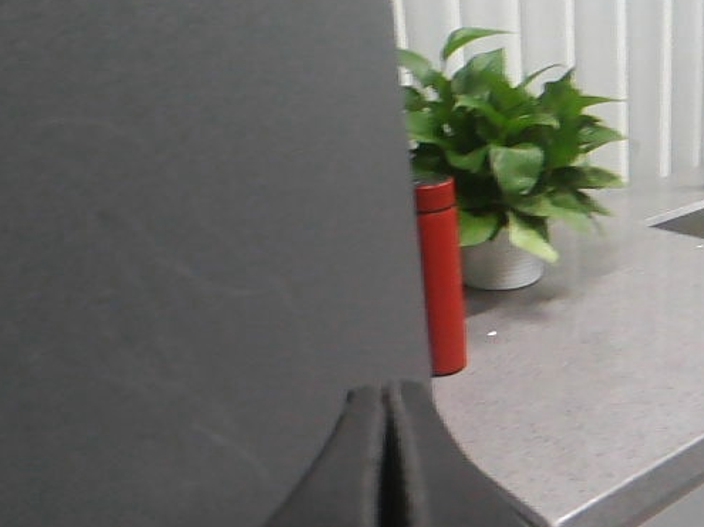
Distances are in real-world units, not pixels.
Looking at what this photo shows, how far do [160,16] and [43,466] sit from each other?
19.3 centimetres

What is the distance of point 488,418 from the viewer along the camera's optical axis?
0.711 meters

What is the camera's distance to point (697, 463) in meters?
0.643

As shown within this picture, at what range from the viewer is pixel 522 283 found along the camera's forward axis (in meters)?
1.013

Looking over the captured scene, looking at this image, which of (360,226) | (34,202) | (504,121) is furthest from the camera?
(504,121)

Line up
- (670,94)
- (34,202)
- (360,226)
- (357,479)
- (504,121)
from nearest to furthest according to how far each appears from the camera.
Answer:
(357,479) < (34,202) < (360,226) < (504,121) < (670,94)

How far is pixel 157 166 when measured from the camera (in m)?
0.304

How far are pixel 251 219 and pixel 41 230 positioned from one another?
0.095m

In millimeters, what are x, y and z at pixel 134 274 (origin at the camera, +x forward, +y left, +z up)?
(308, 94, -5)

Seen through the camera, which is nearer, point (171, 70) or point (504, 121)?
point (171, 70)

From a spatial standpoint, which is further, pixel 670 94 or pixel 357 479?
pixel 670 94

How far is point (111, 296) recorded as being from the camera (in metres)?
0.304

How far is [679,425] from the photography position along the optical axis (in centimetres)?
66.1

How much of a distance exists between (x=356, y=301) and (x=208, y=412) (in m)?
0.104

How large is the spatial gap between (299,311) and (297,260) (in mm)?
30

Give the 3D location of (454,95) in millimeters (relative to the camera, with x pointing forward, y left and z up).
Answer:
(971, -145, 237)

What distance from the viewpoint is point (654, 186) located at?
1451 mm

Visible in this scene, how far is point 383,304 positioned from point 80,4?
23.1 centimetres

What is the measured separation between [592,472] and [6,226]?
0.521 m

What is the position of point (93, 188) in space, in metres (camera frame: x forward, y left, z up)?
(0.289, 0.105, 0.031)

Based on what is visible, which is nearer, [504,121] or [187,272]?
[187,272]

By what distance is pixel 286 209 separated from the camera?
35.4 cm

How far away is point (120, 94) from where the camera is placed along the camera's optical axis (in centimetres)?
28.8
